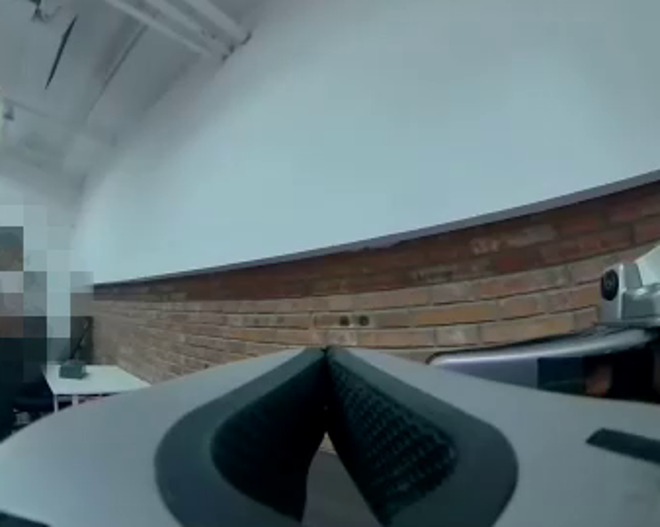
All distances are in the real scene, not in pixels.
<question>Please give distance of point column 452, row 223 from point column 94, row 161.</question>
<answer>roughly 4530mm</answer>
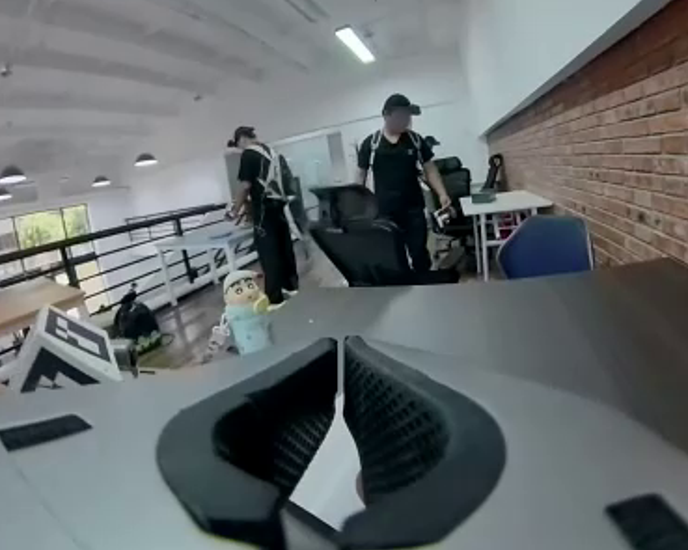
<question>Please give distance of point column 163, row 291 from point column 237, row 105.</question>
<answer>roughly 4120mm</answer>
